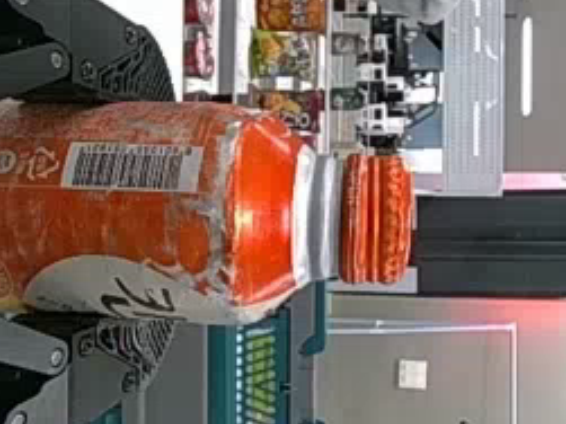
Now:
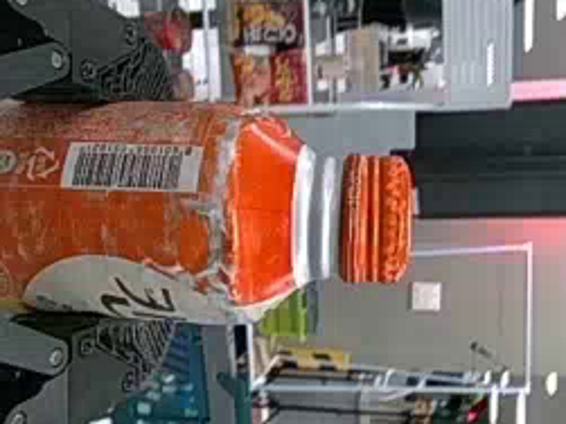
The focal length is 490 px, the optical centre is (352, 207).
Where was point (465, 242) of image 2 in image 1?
[451, 321]
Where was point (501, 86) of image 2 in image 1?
[494, 176]
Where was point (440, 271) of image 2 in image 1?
[427, 349]
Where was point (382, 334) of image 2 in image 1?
[367, 413]
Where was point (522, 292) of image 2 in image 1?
[505, 371]
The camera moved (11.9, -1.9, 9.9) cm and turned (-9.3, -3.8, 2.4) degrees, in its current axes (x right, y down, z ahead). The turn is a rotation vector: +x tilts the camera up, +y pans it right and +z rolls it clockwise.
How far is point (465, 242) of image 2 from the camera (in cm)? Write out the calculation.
Match in image 1: (451, 321)
Lens distortion: small
Without the rotation = (451, 321) rotated by (9.3, 3.8, -2.4) degrees = (486, 236)
Parallax in x = 486 - 465 = 21 px
Pixels from centre = 486 - 352 = 134 px
Depth = (focal length * move right - pixels from centre * move ahead) / parallax = (490 * 11.9 - 134 * 9.9) / 21 = (5831 - 1326.6) / 21 = 4504.4 / 21 = 214.5 cm
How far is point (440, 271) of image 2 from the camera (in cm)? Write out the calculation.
Match in image 1: (427, 349)
Lens distortion: small
Without the rotation = (427, 349) rotated by (9.3, 3.8, -2.4) degrees = (462, 263)
Parallax in x = 462 - 440 = 22 px
Pixels from centre = 462 - 352 = 110 px
Depth = (focal length * move right - pixels from centre * move ahead) / parallax = (490 * 11.9 - 110 * 9.9) / 22 = (5831 - 1089) / 22 = 4742 / 22 = 215.5 cm
